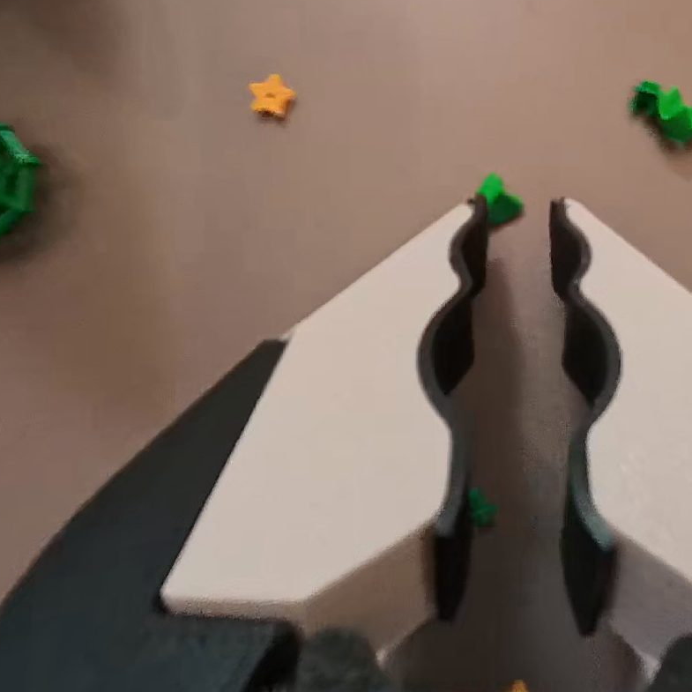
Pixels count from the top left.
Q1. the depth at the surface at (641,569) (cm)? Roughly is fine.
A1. The surface at (641,569) sits about 7 centimetres away.

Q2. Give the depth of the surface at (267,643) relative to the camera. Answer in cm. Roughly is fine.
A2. 7 centimetres, roughly.

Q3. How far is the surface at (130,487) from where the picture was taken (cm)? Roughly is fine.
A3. 8 centimetres from the camera.

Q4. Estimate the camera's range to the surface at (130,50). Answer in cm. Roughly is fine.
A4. Maybe 18 centimetres.

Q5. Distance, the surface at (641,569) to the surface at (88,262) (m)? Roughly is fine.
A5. Around 0.15 metres.

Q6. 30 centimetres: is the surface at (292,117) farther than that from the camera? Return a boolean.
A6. False

